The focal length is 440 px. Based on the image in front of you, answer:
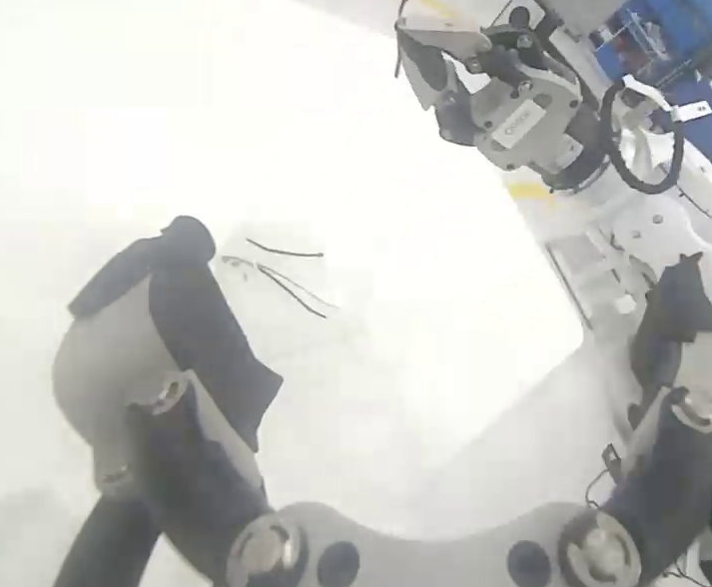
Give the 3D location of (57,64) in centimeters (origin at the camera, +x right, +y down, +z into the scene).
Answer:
(-21.6, -17.6, 37.3)

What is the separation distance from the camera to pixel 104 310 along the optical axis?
0.338ft

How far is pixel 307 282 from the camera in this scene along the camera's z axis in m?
0.414

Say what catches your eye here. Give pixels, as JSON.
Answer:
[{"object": "zip tie", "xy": [401, 16]}]

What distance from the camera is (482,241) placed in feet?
2.013

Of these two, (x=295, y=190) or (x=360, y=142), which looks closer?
(x=295, y=190)

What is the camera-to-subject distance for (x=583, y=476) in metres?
1.498

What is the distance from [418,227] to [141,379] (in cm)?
47.3

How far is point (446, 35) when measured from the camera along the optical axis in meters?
0.239

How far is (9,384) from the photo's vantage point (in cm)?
28.2

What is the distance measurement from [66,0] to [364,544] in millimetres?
494

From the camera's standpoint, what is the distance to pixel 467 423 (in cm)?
44.8

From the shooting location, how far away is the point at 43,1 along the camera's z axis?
1.276 ft

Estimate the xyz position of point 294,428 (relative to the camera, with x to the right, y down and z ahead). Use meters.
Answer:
(-0.038, 0.096, 0.353)

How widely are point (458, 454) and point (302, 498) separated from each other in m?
0.162

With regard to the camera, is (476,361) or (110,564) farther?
(476,361)

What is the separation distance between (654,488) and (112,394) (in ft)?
0.309

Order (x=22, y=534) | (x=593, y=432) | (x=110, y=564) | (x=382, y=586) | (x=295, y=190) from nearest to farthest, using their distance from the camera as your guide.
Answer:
1. (x=382, y=586)
2. (x=110, y=564)
3. (x=22, y=534)
4. (x=295, y=190)
5. (x=593, y=432)
